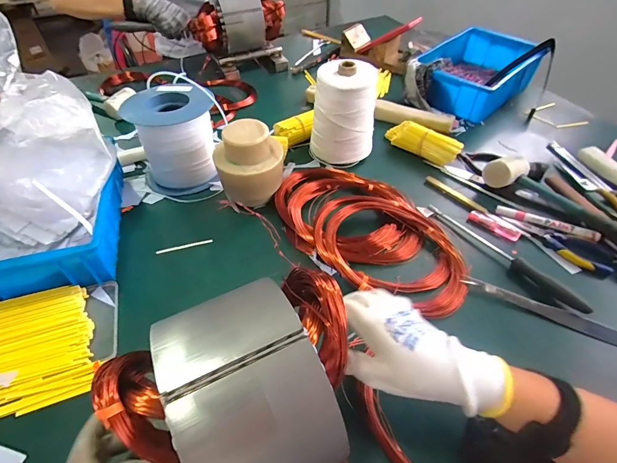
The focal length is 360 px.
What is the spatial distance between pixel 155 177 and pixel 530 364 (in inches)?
25.38

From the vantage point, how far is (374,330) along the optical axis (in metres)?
0.333

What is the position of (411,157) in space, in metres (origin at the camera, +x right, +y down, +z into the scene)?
(0.199, -0.145, 0.700)

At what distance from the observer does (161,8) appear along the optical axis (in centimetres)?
84.6

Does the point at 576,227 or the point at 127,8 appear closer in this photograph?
the point at 576,227

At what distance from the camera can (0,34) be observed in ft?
1.876

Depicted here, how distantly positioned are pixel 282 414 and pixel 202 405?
5.1cm

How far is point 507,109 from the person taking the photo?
85.6cm

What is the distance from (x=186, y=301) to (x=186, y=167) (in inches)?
10.17

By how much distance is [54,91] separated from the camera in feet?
1.514

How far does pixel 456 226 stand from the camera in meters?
0.582

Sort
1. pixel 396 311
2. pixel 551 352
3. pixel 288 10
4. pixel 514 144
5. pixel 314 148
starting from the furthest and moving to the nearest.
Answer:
pixel 288 10, pixel 514 144, pixel 314 148, pixel 551 352, pixel 396 311

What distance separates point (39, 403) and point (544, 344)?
24.20 inches

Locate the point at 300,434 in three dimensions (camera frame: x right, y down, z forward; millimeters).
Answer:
(-5, 131, 230)

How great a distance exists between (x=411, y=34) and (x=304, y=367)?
119.8 centimetres

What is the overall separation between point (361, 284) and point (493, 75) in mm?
720

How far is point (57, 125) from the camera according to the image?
17.71 inches

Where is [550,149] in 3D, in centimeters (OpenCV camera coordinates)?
(49.0, -16.6, 74.3)

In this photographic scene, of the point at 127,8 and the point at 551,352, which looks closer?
the point at 551,352

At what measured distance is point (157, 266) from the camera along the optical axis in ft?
1.717

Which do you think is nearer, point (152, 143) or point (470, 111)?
point (152, 143)

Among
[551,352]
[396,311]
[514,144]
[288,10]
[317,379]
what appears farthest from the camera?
[288,10]

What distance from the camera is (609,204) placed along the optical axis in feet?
2.068
